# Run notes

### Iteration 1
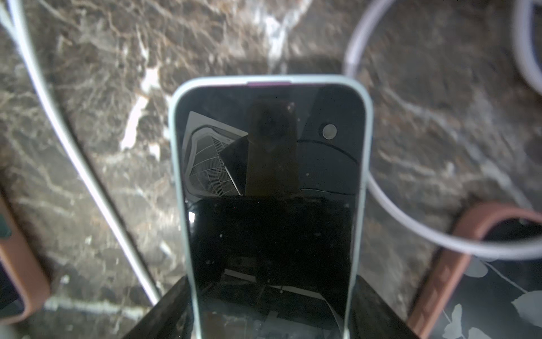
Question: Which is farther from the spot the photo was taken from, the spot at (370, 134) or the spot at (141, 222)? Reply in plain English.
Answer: The spot at (141, 222) is farther.

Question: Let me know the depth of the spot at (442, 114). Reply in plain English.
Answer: Its depth is about 8 centimetres.


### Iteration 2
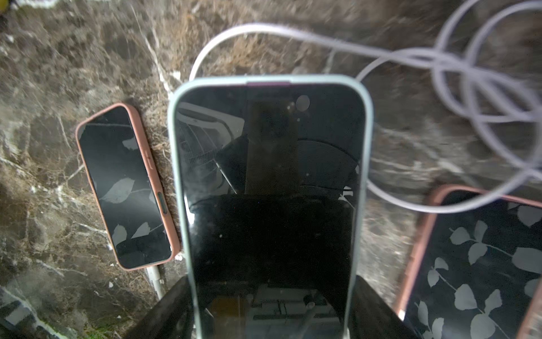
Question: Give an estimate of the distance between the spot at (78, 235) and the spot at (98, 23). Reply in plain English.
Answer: I get 23 centimetres.


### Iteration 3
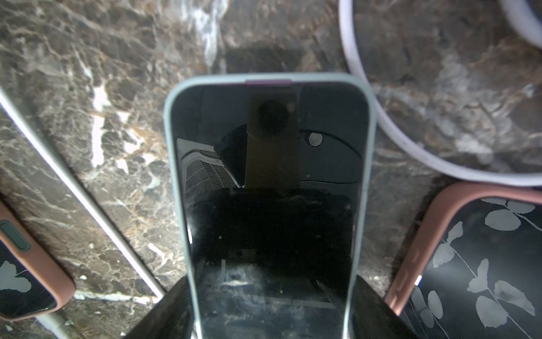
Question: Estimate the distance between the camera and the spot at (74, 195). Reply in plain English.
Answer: It's about 11 centimetres away.

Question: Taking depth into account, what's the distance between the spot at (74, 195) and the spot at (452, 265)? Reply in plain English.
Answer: The distance is about 20 centimetres.

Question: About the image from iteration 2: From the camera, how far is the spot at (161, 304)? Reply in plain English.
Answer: 7 centimetres or so.

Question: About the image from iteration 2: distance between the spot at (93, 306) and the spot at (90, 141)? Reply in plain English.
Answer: Straight line: 19 centimetres.

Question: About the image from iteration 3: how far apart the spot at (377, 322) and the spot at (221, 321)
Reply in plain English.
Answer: Close to 6 centimetres.

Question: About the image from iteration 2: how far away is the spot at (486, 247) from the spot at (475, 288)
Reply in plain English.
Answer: Close to 3 centimetres.

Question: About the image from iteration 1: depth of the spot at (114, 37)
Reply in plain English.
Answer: About 8 centimetres.

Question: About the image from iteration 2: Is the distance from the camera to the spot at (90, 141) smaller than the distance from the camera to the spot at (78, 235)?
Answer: Yes.

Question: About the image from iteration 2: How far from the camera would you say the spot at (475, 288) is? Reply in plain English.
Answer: Looks like 13 centimetres.

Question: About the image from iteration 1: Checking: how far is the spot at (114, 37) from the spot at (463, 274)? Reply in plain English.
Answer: Straight line: 19 centimetres.

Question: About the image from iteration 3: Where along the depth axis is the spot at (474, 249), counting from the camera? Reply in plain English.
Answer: I'd estimate 8 centimetres.

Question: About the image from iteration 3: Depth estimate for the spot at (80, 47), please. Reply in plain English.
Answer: The camera is 8 centimetres from the spot at (80, 47).

